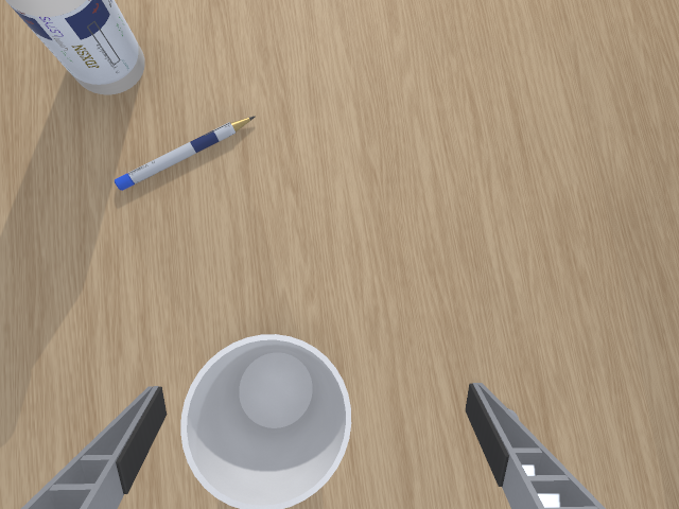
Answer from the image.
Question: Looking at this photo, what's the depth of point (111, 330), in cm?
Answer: 31.0

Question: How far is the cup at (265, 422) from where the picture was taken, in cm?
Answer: 30.7

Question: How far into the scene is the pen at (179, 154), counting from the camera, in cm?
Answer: 32.8

